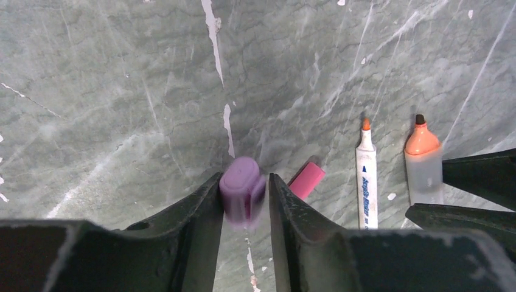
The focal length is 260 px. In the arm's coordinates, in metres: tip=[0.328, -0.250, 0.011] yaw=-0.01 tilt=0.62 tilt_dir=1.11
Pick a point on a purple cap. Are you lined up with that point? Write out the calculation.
Purple cap: pixel (242, 182)
Spot straight below the gripper: (246, 178)
Error right in the image ≈ -0.007 m
Error up in the image ≈ 0.008 m
Image right, in the arm's axes = (cos(yaw), sin(yaw)) = (cos(-0.01), sin(-0.01)) = (1.000, -0.010)
Image up, in the arm's axes = (-sin(yaw), cos(yaw)) = (0.010, 1.000)
Move = error right · image right + error up · image up = -0.007 · (1.000, -0.010) + 0.008 · (0.010, 1.000) = (-0.007, 0.008) m
Target = tip + move = (0.328, -0.250) + (-0.007, 0.008) = (0.321, -0.242) m
Distance to move = √((-0.007)² + 0.008²) = 0.011 m
Lined up (within 0.02 m)? 0.011 < 0.02, so yes
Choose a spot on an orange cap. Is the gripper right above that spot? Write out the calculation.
Orange cap: pixel (423, 143)
Spot straight below the gripper: (246, 178)
Error right in the image ≈ 0.123 m
Error up in the image ≈ 0.011 m
Image right, in the arm's axes = (cos(yaw), sin(yaw)) = (cos(-0.01), sin(-0.01)) = (1.000, -0.010)
Image up, in the arm's axes = (-sin(yaw), cos(yaw)) = (0.010, 1.000)
Move = error right · image right + error up · image up = 0.123 · (1.000, -0.010) + 0.011 · (0.010, 1.000) = (0.123, 0.010) m
Target = tip + move = (0.328, -0.250) + (0.123, 0.010) = (0.451, -0.240) m
Distance to move = √(0.123² + 0.010²) = 0.123 m
Lined up (within 0.02 m)? 0.123 ≥ 0.02, so no
